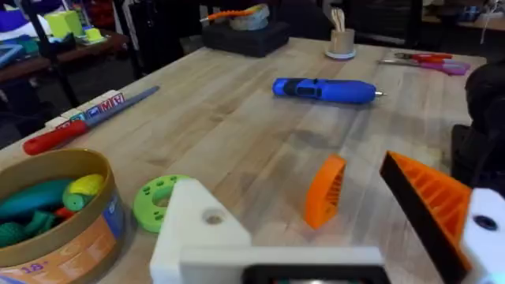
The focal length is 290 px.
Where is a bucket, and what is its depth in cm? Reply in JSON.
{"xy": [94, 236], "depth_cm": 27.9}
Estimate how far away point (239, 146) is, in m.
0.49
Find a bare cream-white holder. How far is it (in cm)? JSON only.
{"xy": [196, 229], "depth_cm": 15.4}
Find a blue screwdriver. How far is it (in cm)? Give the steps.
Pixel: (323, 90)
Edges: (271, 88), (381, 92)
Apparent size = sqrt((381 - 271)^2 + (92 - 88)^2) = 110 px
Actual size ≈ 23.0 cm
Depth = focal length * actual size / apparent size = 290 * 23.0 / 110 = 60.6 cm
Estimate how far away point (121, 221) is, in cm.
32.7
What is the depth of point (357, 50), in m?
0.83
